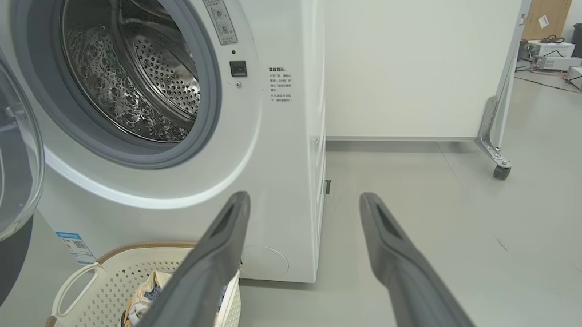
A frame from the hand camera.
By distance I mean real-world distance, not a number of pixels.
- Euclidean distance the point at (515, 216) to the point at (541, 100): 114cm
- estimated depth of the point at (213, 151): 45cm
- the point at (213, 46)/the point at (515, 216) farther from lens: The point at (515, 216)
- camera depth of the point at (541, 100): 147cm
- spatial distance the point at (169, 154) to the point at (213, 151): 8cm
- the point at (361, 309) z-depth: 54cm
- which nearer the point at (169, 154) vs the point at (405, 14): The point at (169, 154)
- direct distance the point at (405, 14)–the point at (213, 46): 71cm
